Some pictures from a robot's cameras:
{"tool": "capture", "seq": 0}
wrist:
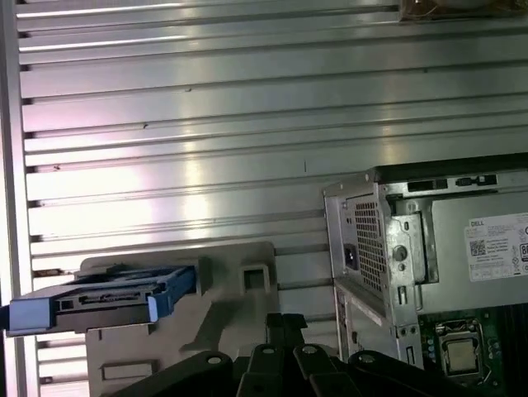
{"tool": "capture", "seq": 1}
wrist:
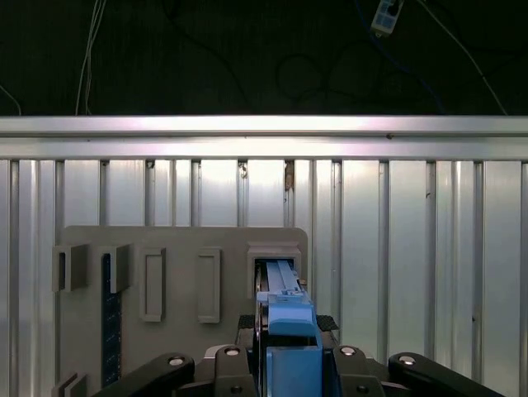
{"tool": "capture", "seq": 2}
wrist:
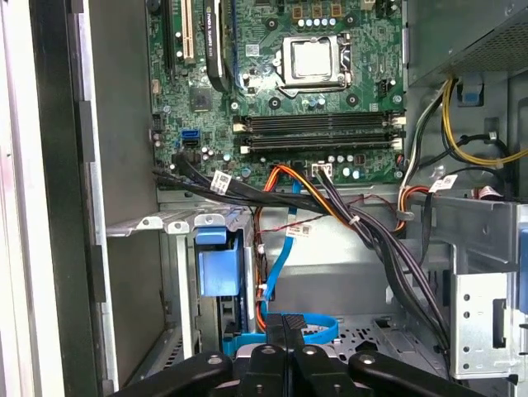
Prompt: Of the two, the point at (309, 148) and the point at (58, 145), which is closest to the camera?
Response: point at (58, 145)

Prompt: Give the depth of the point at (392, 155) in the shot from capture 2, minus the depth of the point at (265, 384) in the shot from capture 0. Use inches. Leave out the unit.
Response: 9.2

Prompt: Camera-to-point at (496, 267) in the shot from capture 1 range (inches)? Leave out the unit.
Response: 10.9

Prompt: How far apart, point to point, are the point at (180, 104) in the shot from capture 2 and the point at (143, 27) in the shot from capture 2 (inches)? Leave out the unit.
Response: 3.1

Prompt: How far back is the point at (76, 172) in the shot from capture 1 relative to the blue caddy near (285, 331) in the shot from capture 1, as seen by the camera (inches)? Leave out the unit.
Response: 6.1

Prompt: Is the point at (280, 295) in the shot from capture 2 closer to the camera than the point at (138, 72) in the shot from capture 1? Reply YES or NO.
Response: YES

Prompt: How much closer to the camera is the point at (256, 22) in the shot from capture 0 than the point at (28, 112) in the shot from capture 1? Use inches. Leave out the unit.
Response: 29.4

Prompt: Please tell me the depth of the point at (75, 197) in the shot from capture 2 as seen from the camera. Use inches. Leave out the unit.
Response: 6.6

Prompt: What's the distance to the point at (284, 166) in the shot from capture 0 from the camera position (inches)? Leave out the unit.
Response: 15.0

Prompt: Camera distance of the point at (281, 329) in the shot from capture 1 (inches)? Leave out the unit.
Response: 5.1

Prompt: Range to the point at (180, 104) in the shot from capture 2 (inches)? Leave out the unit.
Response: 12.6

